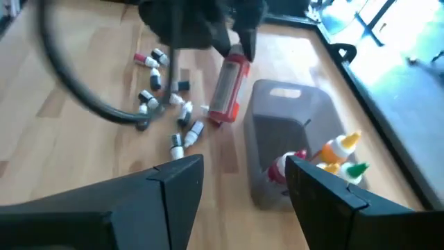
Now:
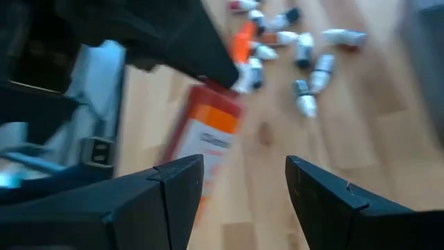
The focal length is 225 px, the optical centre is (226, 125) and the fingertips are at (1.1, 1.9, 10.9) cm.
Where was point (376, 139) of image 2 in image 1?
[219, 190]
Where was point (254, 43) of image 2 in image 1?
[149, 94]
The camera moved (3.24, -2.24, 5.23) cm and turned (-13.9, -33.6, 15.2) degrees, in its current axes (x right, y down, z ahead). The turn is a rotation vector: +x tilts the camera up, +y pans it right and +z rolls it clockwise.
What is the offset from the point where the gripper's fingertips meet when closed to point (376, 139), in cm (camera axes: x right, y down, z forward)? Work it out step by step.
In image 1: (219, 190)
Lens distortion: small
Corrected for the turn = (219, 190) rotated by (13.9, 33.6, -15.2) degrees = (375, 119)
Shift in y = 119 - 139 = -20 px
Pixels from centre = 119 - 125 = -6 px
Depth = (focal length · move down - pixels from centre · move ahead) / shift = (225 · (-2.24) - (-6) · 5.23) / (-20) = (-504 - (-31.38)) / (-20) = -472.62 / (-20) = 23.6 cm
Right of the camera ≈ 15.9 cm
Down from the camera ≈ 1.6 cm
Offset = (right, down, depth) - fingertips = (15.9, 1.6, 23.6) - (1.1, 1.9, 10.9) = (14.8, -0.3, 12.7) cm
Would closing now pinch that exact spot? no
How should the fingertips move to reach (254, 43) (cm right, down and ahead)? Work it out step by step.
In image 1: (149, 94)
Lens distortion: small
Corrected for the turn = (149, 94) rotated by (13.9, 33.6, -15.2) degrees = (270, 41)
Shift in x = 270 - 254 = 16 px
Pixels from centre = 270 - 226 = 44 px
Depth = (focal length · move right - pixels from centre · move ahead) / shift = (225 · 3.24 - 44 · 5.23) / 16 = (729 - 230.12) / 16 = 498.88 / 16 = 31.2 cm
Right of the camera = (x - centre x) · depth / focal length = (254 - 226) · 31.2 / 225 = 3.9 cm
Down from the camera = (y - centre y) · depth / focal length = (43 - 125) · 31.2 / 225 = -11.4 cm
Offset = (right, down, depth) - fingertips = (3.9, -11.4, 31.2) - (1.1, 1.9, 10.9) = (2.8, -13.3, 20.3) cm
Would closing now pinch that exact spot? no
